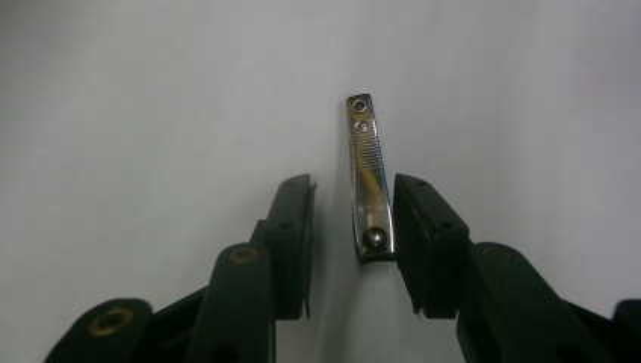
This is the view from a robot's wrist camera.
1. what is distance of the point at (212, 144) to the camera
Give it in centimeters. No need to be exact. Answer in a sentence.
From the viewpoint of this photo, the point at (212, 144) is 11 centimetres away.
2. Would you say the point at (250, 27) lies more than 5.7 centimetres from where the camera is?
Yes.
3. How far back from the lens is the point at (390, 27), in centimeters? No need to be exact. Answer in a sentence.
The estimated depth of the point at (390, 27) from the camera is 13 centimetres.
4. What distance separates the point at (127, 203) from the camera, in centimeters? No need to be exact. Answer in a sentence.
The depth at the point at (127, 203) is 11 centimetres.
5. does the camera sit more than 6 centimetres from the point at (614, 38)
Yes.
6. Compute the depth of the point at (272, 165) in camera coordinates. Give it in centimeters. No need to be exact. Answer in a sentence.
Relative to the camera, the point at (272, 165) sits at a depth of 11 centimetres.
